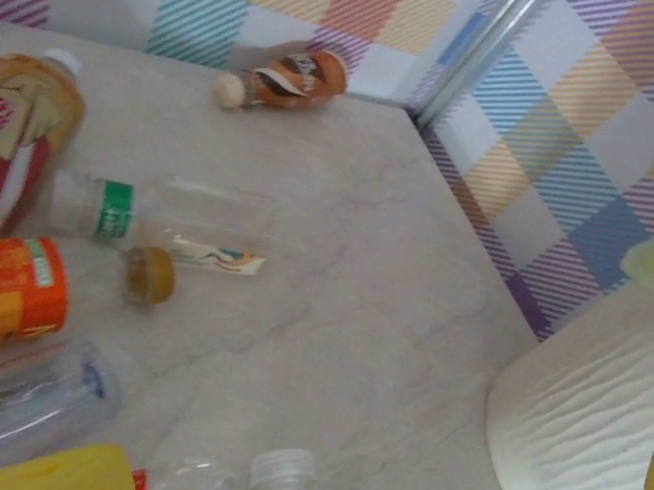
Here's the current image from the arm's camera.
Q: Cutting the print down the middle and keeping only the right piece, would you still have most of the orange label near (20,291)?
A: No
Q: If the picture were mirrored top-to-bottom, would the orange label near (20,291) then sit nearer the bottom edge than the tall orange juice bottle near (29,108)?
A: No
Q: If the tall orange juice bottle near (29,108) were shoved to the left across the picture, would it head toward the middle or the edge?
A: The edge
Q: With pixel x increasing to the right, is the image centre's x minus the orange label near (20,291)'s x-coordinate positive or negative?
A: Positive
